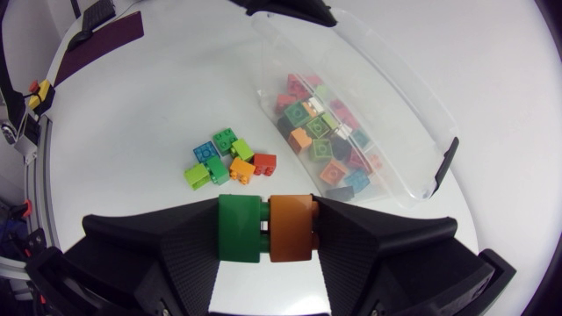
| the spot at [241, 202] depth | 4.1 inches. |
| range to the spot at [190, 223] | 2.7 inches. |
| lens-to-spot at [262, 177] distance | 11.8 inches. |
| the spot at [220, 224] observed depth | 3.9 inches. |
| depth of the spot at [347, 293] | 2.5 inches. |
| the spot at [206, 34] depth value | 17.5 inches. |
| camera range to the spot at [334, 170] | 9.4 inches. |
